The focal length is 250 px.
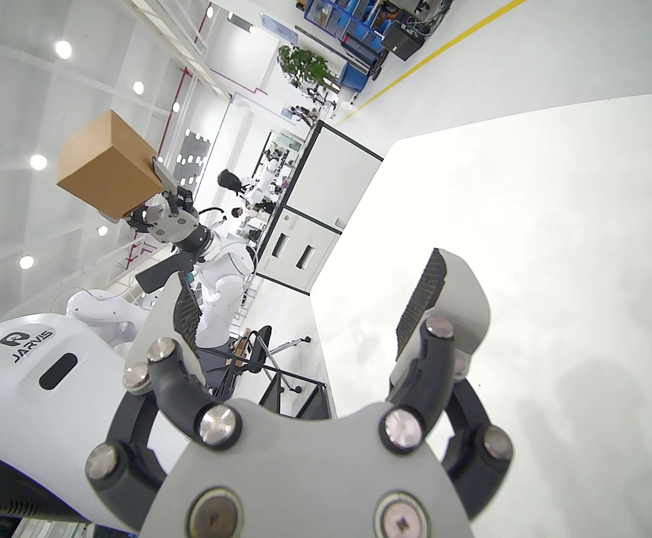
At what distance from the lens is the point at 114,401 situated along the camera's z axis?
0.36 m

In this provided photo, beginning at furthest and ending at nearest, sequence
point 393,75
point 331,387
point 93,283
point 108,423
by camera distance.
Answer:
point 93,283
point 393,75
point 331,387
point 108,423

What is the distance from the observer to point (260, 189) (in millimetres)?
2051

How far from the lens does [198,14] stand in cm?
409.9

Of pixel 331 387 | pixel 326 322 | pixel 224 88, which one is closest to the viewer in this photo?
pixel 331 387

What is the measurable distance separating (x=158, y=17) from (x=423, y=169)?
484.3 centimetres

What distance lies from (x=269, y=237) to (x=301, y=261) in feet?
0.61

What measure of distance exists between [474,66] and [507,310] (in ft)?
6.88

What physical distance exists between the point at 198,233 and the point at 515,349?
0.46 meters

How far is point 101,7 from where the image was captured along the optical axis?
9.137 ft

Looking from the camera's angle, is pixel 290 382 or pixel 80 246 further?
pixel 80 246

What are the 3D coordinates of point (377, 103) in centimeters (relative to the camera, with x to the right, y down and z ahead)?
(76.4, -200.1, 312.7)

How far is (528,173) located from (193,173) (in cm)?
642.4

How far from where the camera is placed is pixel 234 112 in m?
5.36

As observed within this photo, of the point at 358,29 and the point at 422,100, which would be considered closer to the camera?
the point at 422,100

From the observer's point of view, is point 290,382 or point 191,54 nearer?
point 290,382

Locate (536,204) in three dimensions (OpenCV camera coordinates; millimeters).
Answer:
(259, -63, 274)

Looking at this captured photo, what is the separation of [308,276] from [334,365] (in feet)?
2.17

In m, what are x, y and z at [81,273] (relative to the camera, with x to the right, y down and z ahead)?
(-4.377, 0.307, 4.315)

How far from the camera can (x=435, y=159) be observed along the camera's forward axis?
51.3cm

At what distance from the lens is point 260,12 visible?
350.7cm

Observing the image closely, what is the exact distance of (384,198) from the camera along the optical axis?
0.66m

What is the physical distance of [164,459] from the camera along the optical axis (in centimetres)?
35.1
